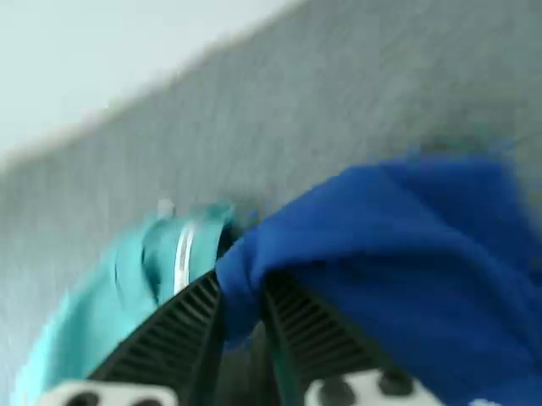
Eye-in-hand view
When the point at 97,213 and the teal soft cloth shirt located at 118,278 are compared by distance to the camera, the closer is the teal soft cloth shirt located at 118,278.
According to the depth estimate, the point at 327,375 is 8.1 cm from the camera.
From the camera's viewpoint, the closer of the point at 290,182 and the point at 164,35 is the point at 290,182.
